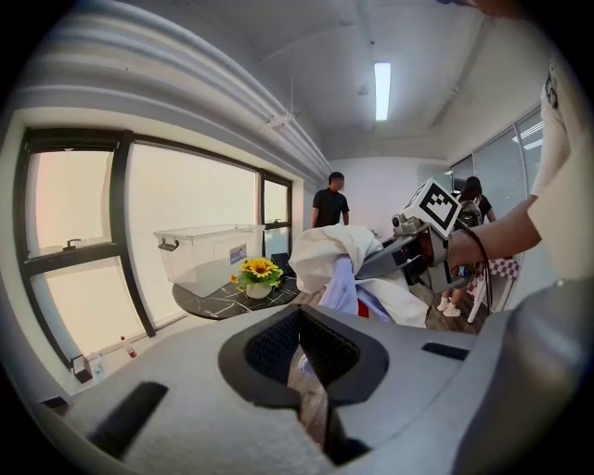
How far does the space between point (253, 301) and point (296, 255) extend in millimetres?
483

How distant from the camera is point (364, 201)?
3.001 metres

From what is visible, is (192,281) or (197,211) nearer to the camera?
(192,281)

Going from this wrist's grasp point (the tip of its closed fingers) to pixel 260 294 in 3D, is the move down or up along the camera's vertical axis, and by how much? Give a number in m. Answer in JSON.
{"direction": "down", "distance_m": 0.202}

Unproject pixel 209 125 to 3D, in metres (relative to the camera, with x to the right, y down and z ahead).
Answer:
(-0.765, -0.966, 0.903)

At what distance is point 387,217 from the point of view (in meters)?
2.808

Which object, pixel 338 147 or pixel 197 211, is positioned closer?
pixel 197 211

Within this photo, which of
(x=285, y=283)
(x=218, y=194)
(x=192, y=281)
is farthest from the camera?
(x=218, y=194)

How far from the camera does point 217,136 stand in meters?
1.000

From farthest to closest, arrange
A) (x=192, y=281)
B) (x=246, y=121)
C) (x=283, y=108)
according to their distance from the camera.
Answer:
(x=246, y=121)
(x=283, y=108)
(x=192, y=281)

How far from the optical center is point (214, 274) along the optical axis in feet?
1.998

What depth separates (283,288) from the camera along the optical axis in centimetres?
70.1

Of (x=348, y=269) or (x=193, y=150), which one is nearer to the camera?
(x=348, y=269)

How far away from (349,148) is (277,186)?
2099 millimetres

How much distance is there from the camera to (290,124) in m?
1.171

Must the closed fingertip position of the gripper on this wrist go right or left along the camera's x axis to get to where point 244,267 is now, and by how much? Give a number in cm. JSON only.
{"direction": "left", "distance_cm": 24.1}

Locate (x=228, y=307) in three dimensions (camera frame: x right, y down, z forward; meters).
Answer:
(-0.281, 0.289, 0.504)

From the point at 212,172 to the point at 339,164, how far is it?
113.04 inches

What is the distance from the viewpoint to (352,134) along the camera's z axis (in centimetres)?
286.6

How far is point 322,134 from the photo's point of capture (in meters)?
3.190

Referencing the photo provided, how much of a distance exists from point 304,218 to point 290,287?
223.9cm

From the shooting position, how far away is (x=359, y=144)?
2.846 meters

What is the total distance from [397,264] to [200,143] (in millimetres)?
1616

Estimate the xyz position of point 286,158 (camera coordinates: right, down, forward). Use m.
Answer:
(-0.179, -1.247, 2.039)

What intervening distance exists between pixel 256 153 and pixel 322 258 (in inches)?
67.45

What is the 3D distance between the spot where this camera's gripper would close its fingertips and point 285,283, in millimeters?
679

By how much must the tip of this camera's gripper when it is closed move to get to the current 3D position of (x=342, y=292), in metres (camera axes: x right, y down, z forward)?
(0.047, 0.015, 0.049)
